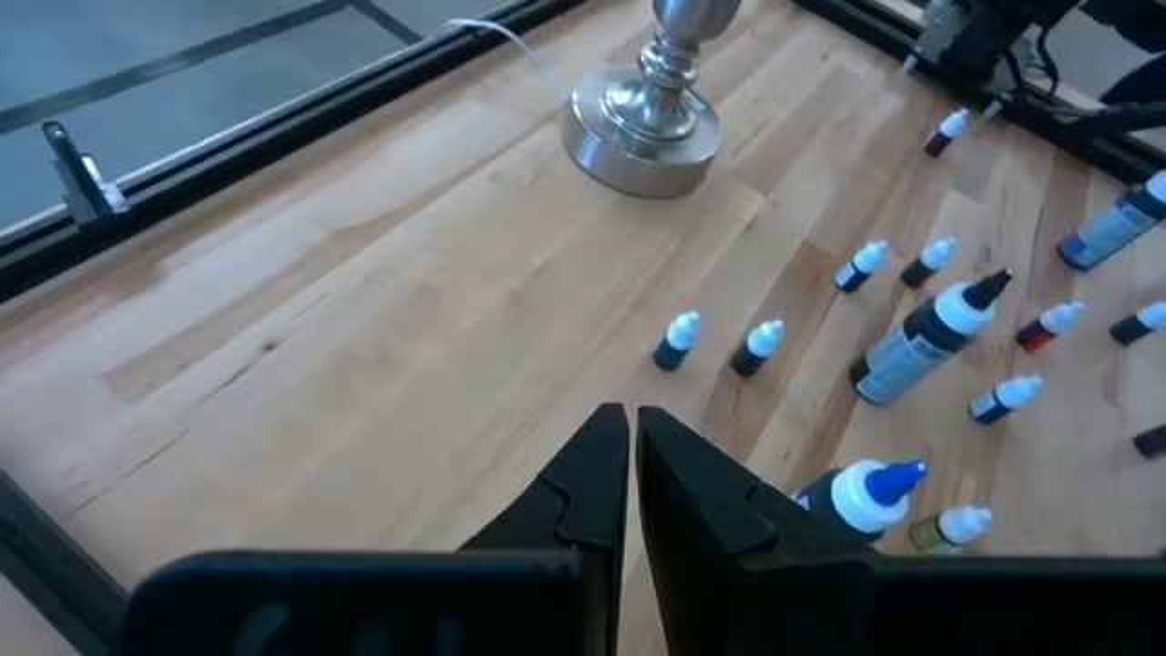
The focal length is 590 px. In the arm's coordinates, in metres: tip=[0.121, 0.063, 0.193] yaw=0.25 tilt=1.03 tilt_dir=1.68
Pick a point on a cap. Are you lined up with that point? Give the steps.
Cap: pixel (893, 481)
Spot straight below the gripper: (509, 648)
Offset right in the image ≈ 0.136 m
Offset up in the image ≈ 0.044 m
Image right, in the arm's axes = (cos(yaw), sin(yaw)) = (cos(0.25), sin(0.25)) = (0.969, 0.247)
Image up, in the arm's axes = (-sin(yaw), cos(yaw)) = (-0.247, 0.969)
Move = offset right × image right + offset up × image up = 0.136 × (0.969, 0.247) + 0.044 × (-0.247, 0.969) = (0.121, 0.076) m
Goal = tip + move = (0.121, 0.063) + (0.121, 0.076) = (0.242, 0.139) m
Length of the move = √(0.121² + 0.076²) = 0.143 m
Lined up (within 0.02 m)? 0.143 ≥ 0.02, so no
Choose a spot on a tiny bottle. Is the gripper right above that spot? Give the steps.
Tiny bottle: pixel (758, 347)
Spot straight below the gripper: (509, 648)
Offset right in the image ≈ 0.137 m
Offset up in the image ≈ 0.166 m
Image right, in the arm's axes = (cos(yaw), sin(yaw)) = (cos(0.25), sin(0.25)) = (0.969, 0.247)
Image up, in the arm's axes = (-sin(yaw), cos(yaw)) = (-0.247, 0.969)
Move = offset right × image right + offset up × image up = 0.137 × (0.969, 0.247) + 0.166 × (-0.247, 0.969) = (0.092, 0.195) m
Goal = tip + move = (0.121, 0.063) + (0.092, 0.195) = (0.213, 0.258) m
Length of the move = √(0.092² + 0.195²) = 0.216 m
Lined up (within 0.02 m)? 0.216 ≥ 0.02, so no
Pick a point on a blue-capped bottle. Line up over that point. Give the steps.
Blue-capped bottle: pixel (860, 494)
Spot straight below the gripper: (509, 648)
Offset right in the image ≈ 0.129 m
Offset up in the image ≈ 0.043 m
Image right, in the arm's axes = (cos(yaw), sin(yaw)) = (cos(0.25), sin(0.25)) = (0.969, 0.247)
Image up, in the arm's axes = (-sin(yaw), cos(yaw)) = (-0.247, 0.969)
Move = offset right × image right + offset up × image up = 0.129 × (0.969, 0.247) + 0.043 × (-0.247, 0.969) = (0.114, 0.074) m
Goal = tip + move = (0.121, 0.063) + (0.114, 0.074) = (0.235, 0.137) m
Length of the move = √(0.114² + 0.074²) = 0.136 m
Already lined up (within 0.02 m)? 0.136 ≥ 0.02, so no
